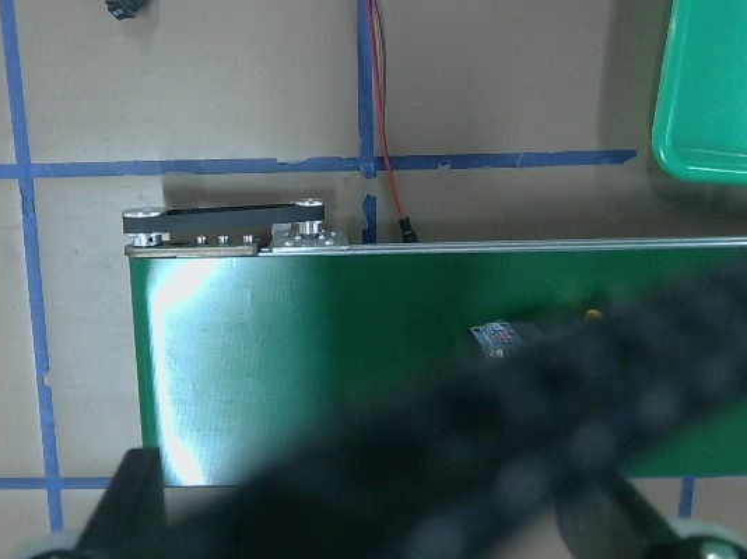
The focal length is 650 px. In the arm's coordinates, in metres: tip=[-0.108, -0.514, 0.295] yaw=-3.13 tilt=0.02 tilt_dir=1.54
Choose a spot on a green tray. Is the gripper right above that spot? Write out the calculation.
Green tray: at (701, 101)
Spot straight below the gripper: (353, 458)
Offset right in the picture ≈ 0.257 m
Offset up in the picture ≈ 0.100 m
Picture right, in the arm's axes = (cos(yaw), sin(yaw)) = (cos(-3.13), sin(-3.13)) = (-1.000, -0.012)
Picture up, in the arm's axes = (-sin(yaw), cos(yaw)) = (0.012, -1.000)
Move = offset right × picture right + offset up × picture up = 0.257 × (-1.000, -0.012) + 0.100 × (0.012, -1.000) = (-0.256, -0.103) m
Goal = tip + move = (-0.108, -0.514) + (-0.256, -0.103) = (-0.364, -0.617) m
Distance to move = √((-0.256)² + (-0.103)²) = 0.276 m
Lined up (within 0.02 m)? 0.276 ≥ 0.02, so no
